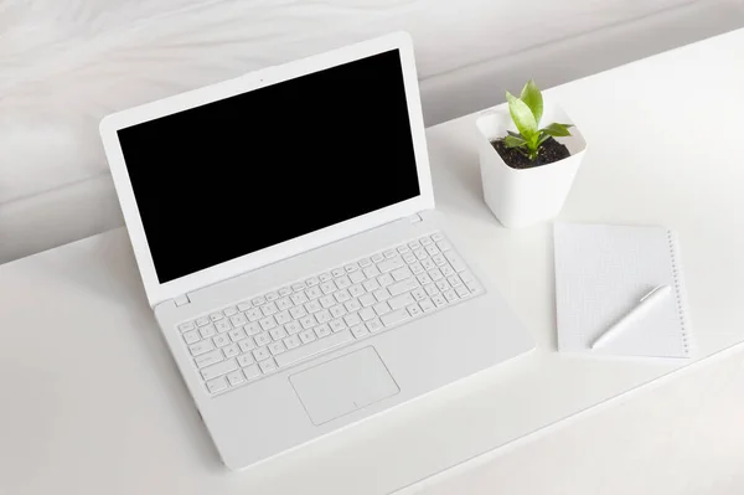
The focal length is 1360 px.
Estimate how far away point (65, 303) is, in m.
1.601
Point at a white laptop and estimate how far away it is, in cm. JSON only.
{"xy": [301, 249], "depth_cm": 161.6}
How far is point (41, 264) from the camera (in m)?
1.641
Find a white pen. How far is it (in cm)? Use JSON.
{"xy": [634, 313], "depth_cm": 155.6}
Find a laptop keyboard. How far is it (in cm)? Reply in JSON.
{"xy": [325, 312], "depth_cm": 156.1}
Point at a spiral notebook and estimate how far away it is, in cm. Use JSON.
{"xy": [619, 288], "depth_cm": 159.5}
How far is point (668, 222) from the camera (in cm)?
167.2
